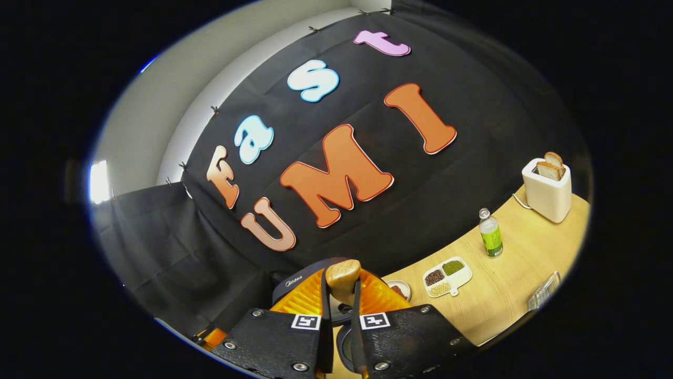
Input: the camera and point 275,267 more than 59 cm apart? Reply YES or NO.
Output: YES.
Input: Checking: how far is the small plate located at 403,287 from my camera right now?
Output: Around 48.1 cm.
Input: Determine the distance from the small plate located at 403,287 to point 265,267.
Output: Around 76.0 cm.
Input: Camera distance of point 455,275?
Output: Around 36.6 cm.
